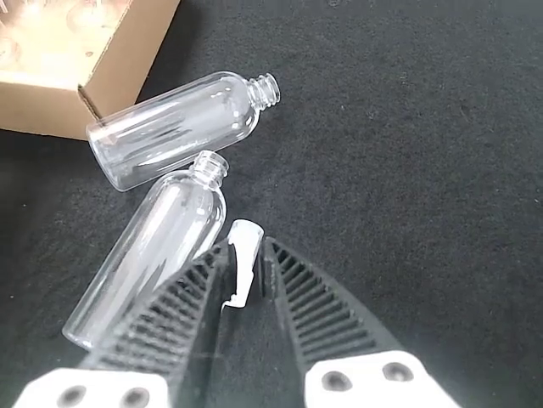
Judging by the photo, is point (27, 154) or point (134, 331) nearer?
point (134, 331)

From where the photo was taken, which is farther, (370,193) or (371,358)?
(370,193)

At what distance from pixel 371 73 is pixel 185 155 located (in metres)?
0.142

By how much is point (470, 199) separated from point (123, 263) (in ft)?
0.616

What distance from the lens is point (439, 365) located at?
0.598ft

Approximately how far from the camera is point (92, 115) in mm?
224

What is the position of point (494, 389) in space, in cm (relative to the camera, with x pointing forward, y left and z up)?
(17.6, -10.0, -8.5)

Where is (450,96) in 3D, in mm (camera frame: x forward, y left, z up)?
(255, -115, 71)

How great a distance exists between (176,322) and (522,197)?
20.7 centimetres

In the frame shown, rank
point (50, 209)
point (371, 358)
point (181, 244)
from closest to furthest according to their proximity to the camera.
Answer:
point (371, 358) → point (181, 244) → point (50, 209)

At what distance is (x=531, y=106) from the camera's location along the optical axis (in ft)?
0.813

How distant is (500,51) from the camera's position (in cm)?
27.1

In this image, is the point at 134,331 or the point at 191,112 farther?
the point at 191,112

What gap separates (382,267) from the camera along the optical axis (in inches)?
8.05

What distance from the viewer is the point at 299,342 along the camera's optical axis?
9.2cm

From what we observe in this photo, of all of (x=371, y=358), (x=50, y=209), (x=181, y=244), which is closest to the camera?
(x=371, y=358)

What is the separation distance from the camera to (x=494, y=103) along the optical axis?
9.86 inches

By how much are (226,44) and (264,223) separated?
15.1cm

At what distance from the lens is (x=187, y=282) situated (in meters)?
0.114

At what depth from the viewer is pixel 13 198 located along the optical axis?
9.27 inches

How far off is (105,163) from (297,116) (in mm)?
121

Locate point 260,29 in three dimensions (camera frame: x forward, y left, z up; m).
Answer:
(0.294, 0.013, 0.134)

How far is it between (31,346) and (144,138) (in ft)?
0.399
